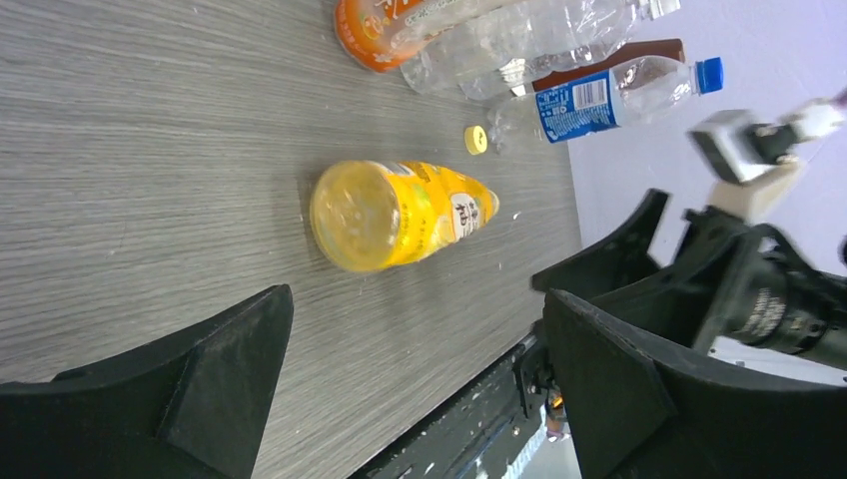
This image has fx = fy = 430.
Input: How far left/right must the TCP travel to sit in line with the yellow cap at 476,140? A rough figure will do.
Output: Right 6 cm
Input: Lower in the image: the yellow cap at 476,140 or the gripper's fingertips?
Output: The gripper's fingertips
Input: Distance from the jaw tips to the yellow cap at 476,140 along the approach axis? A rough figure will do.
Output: 30 cm
